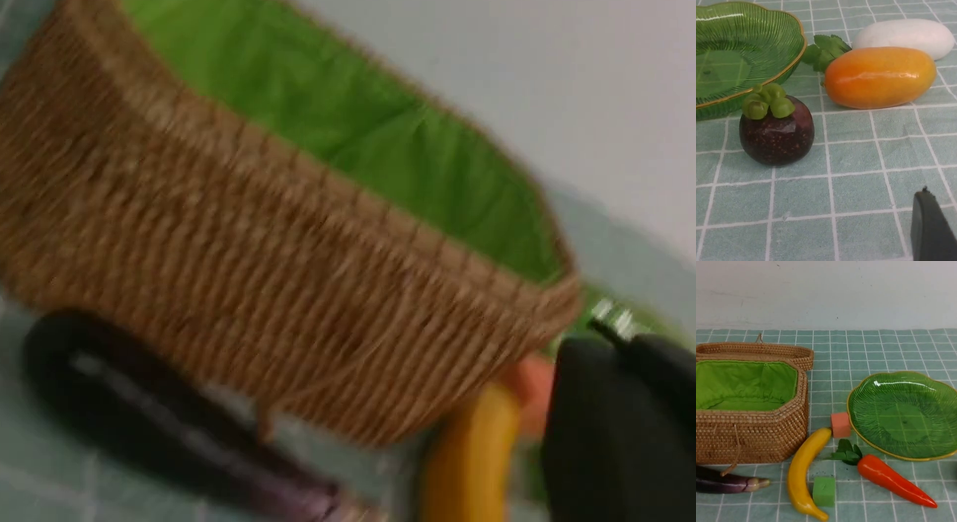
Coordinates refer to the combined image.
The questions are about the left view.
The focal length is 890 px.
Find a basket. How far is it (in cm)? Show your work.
Position in the image: (222, 256)
Edges: (11, 68), (526, 353)
Size in pixels = sqrt((526 - 11)^2 + (353 - 68)^2) = 589 px
Physical size: about 24.3 cm
Depth = focal length * physical size / size in pixels = 890 * 24.3 / 589 = 36.7 cm
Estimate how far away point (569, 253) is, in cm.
41.9
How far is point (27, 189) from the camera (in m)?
0.355
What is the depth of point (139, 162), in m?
0.319
